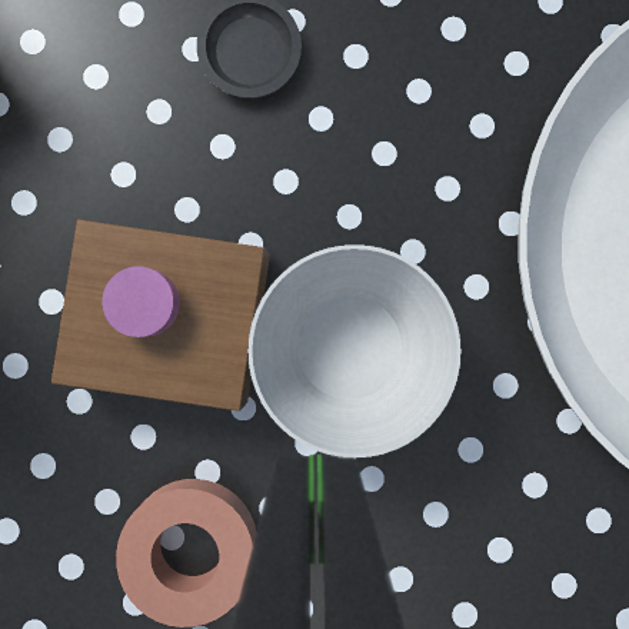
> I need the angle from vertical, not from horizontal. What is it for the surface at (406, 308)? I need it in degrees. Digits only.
26
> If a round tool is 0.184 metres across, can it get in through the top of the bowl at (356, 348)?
no
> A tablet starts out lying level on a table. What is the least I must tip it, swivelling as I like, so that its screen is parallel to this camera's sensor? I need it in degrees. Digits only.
1
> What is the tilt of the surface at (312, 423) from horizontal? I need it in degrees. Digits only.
67
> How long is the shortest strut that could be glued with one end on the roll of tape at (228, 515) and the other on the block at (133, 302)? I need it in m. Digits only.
0.041
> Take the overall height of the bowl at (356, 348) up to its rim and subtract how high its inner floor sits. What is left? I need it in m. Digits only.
0.042
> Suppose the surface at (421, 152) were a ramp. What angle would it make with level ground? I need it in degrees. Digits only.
0
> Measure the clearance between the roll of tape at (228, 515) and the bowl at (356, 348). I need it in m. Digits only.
0.054
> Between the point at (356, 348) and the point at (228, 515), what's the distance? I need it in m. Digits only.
0.100
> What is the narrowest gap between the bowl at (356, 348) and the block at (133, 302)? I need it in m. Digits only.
0.006
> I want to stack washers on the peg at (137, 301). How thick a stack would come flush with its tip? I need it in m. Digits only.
0.014
